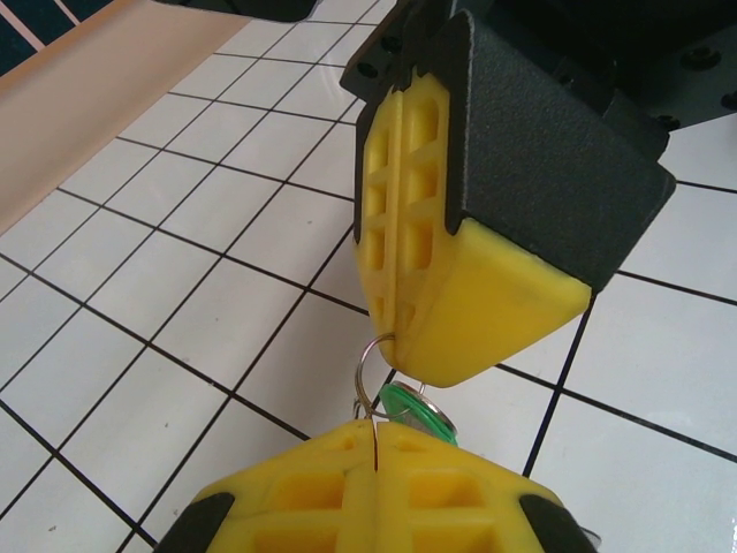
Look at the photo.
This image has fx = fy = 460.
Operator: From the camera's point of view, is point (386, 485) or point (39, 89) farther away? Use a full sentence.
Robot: Comparing how far point (39, 89) and point (386, 485) are from the camera, the farther is point (39, 89).
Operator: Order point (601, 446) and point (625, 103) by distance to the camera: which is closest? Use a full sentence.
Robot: Checking point (601, 446) against point (625, 103), the one with less depth is point (625, 103).
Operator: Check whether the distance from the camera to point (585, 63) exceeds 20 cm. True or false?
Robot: false
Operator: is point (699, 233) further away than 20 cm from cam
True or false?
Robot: true
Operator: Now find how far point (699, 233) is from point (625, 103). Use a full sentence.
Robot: Going straight from point (625, 103) to point (699, 233) covers 28.5 cm.
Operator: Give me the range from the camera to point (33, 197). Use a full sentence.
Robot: Point (33, 197) is at a depth of 55.4 cm.
